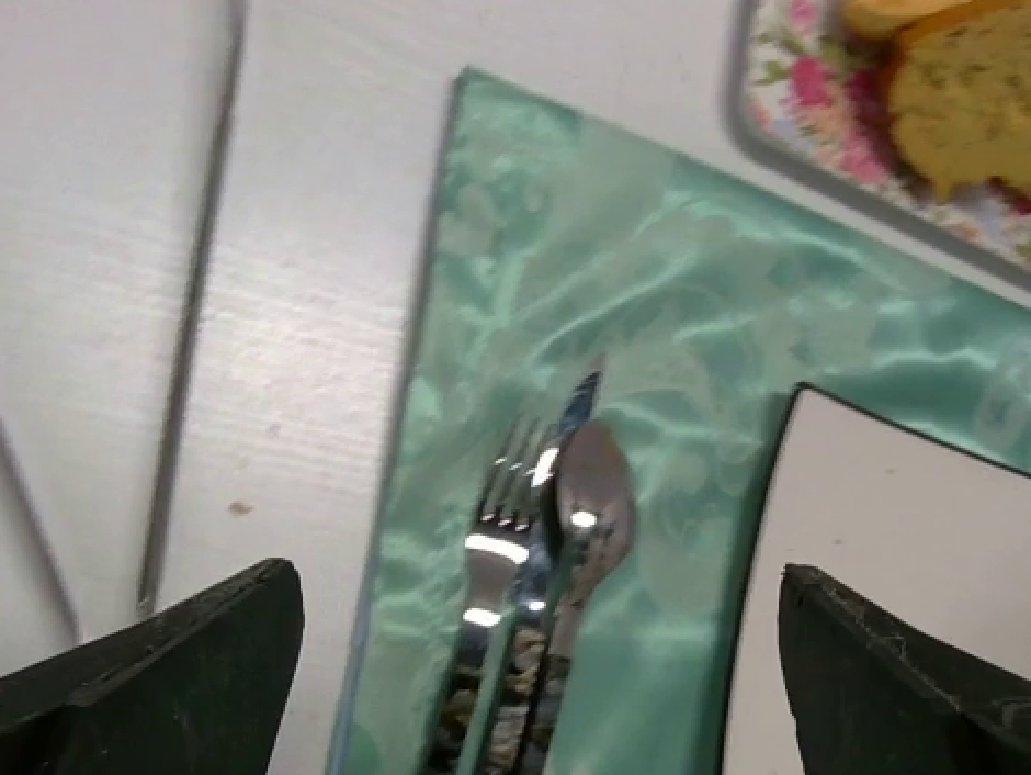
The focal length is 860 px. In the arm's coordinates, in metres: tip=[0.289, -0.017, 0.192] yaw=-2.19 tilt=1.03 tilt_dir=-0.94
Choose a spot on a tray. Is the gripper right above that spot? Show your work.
Tray: pixel (810, 99)
Going straight down, the gripper lands at: (321, 564)
Error right in the image ≈ 0.228 m
Error up in the image ≈ 0.225 m
Image right, in the arm's axes = (cos(yaw), sin(yaw)) = (cos(-2.19), sin(-2.19)) = (-0.580, -0.814)
Image up, in the arm's axes = (-sin(yaw), cos(yaw)) = (0.814, -0.580)
Move = error right × image right + error up × image up = 0.228 × (-0.580, -0.814) + 0.225 × (0.814, -0.580) = (0.051, -0.316) m
Goal = tip + move = (0.289, -0.017) + (0.051, -0.316) = (0.340, -0.333) m
Length of the move = √(0.051² + (-0.316)²) = 0.320 m
Lined up (within 0.02 m)? 0.320 ≥ 0.02, so no
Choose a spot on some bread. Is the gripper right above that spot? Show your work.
Bread: pixel (1010, 84)
Going straight down, the gripper lands at: (321, 564)
Error right in the image ≈ 0.304 m
Error up in the image ≈ 0.226 m
Image right, in the arm's axes = (cos(yaw), sin(yaw)) = (cos(-2.19), sin(-2.19)) = (-0.580, -0.814)
Image up, in the arm's axes = (-sin(yaw), cos(yaw)) = (0.814, -0.580)
Move = error right × image right + error up × image up = 0.304 × (-0.580, -0.814) + 0.226 × (0.814, -0.580) = (0.008, -0.379) m
Goal = tip + move = (0.289, -0.017) + (0.008, -0.379) = (0.297, -0.396) m
Length of the move = √(0.008² + (-0.379)²) = 0.379 m
Lined up (within 0.02 m)? 0.379 ≥ 0.02, so no
